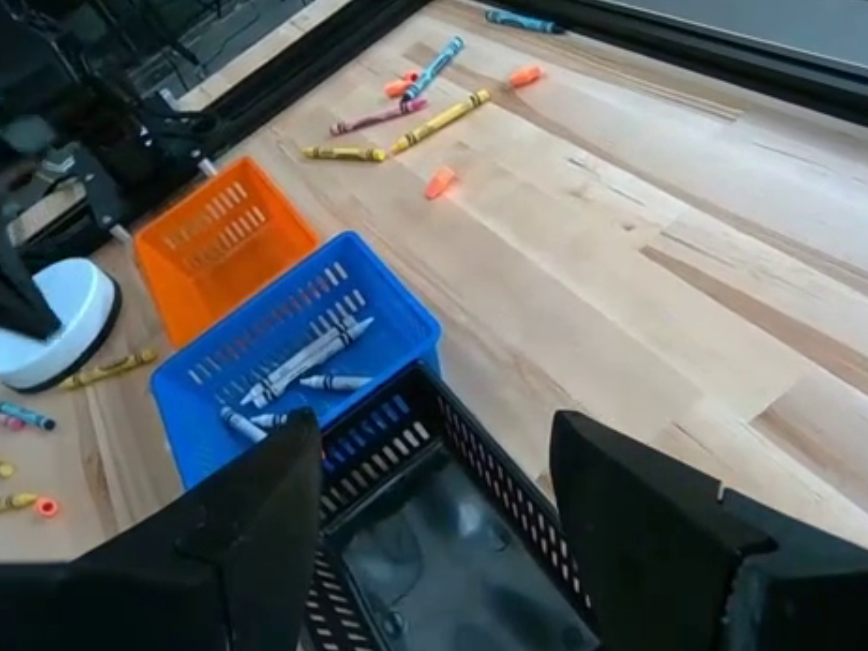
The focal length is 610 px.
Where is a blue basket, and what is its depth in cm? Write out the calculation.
Pixel: (342, 284)
Edge pixels: (161, 413), (411, 293)
Size in pixels = sqrt((411 - 161)^2 + (413 - 293)^2) = 277 px
Actual size: about 16.0 cm
Depth = focal length * actual size / size in pixels = 610 * 16.0 / 277 = 35.2 cm
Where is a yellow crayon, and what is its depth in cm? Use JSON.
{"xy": [478, 98], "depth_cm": 49.5}
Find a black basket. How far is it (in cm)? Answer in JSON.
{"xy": [441, 522], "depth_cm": 30.6}
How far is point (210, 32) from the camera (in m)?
3.163
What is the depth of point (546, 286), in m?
0.367
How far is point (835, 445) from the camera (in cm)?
25.9
